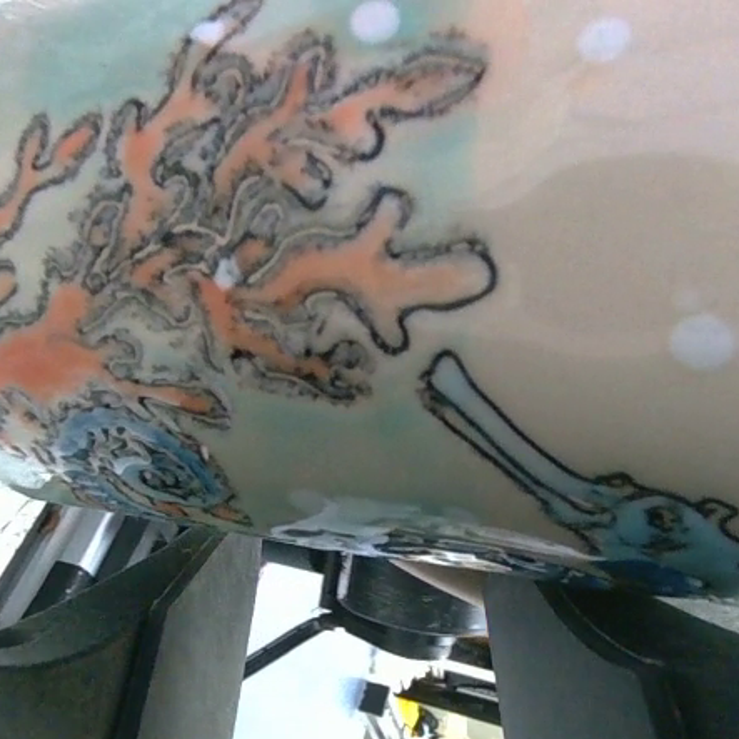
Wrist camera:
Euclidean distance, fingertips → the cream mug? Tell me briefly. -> My estimate: 9.6 centimeters.
